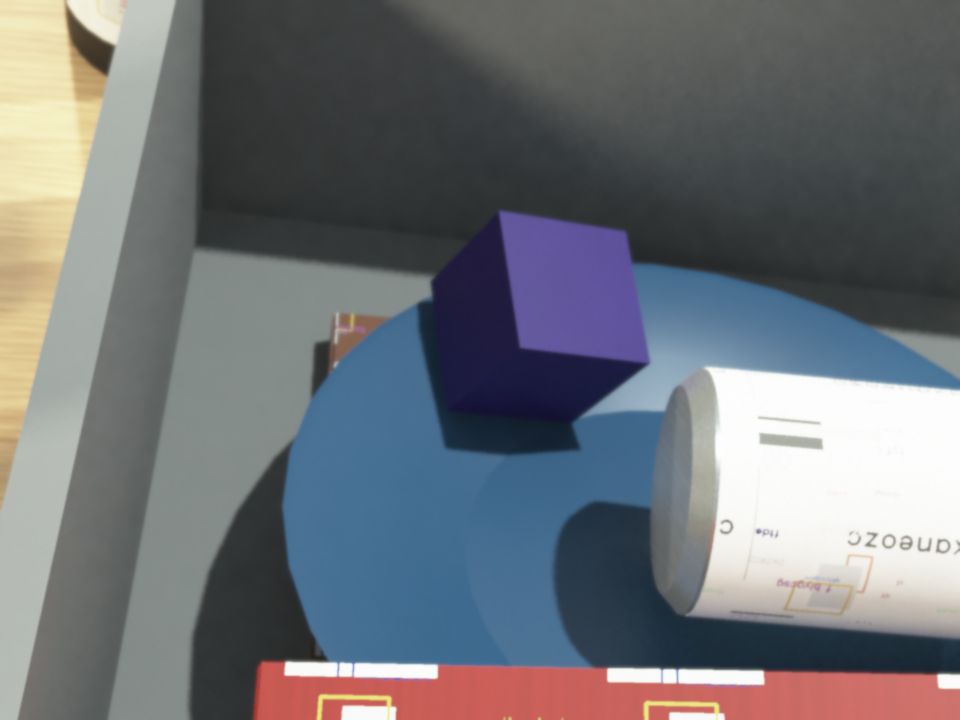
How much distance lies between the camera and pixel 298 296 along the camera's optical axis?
455 mm

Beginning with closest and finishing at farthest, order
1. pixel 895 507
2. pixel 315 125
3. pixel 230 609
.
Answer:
pixel 895 507 → pixel 230 609 → pixel 315 125

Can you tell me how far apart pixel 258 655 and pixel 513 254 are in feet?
0.36

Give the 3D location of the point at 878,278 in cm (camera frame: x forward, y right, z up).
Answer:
(48.2, 11.6, 2.4)

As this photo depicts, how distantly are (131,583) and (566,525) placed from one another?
0.340 ft

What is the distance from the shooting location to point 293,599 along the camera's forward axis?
0.40 m

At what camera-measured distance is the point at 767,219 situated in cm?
46.4

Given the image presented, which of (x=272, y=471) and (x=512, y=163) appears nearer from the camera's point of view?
(x=272, y=471)

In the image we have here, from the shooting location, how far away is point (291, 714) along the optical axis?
0.914 feet

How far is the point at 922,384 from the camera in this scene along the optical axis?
1.426ft

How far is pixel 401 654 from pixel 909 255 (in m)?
0.21

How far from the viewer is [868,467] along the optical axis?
334mm

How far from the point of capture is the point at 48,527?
0.27m

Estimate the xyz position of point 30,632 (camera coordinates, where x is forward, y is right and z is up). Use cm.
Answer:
(25.8, -7.0, -4.2)

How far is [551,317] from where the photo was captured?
1.251ft

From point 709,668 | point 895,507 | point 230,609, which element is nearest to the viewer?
point 895,507

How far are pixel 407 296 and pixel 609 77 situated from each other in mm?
84

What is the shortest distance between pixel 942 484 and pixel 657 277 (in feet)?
0.43

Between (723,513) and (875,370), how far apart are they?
0.12 m

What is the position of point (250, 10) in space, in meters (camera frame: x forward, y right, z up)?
(0.410, -0.057, 0.086)

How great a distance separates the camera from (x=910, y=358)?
0.44 m

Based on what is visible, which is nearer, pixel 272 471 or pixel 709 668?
pixel 709 668
